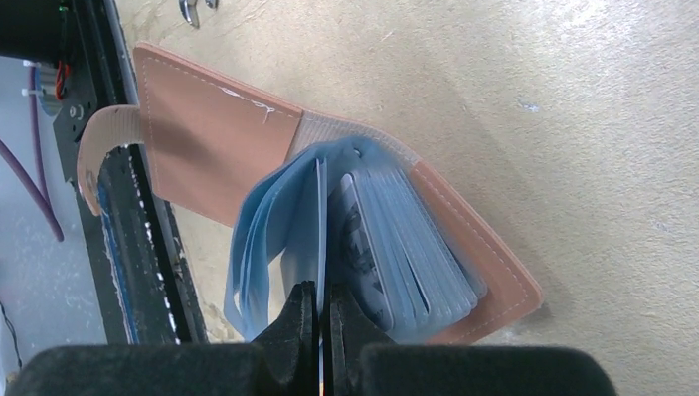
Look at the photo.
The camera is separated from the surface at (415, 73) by 179 millimetres.
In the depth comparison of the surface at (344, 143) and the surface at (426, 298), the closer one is the surface at (426, 298).
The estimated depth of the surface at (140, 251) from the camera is 327 millimetres.
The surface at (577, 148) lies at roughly 144 millimetres from the camera.
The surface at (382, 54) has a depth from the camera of 187 millimetres.
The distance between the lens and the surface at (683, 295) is 130 millimetres.
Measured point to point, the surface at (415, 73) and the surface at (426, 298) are 97 millimetres apart.
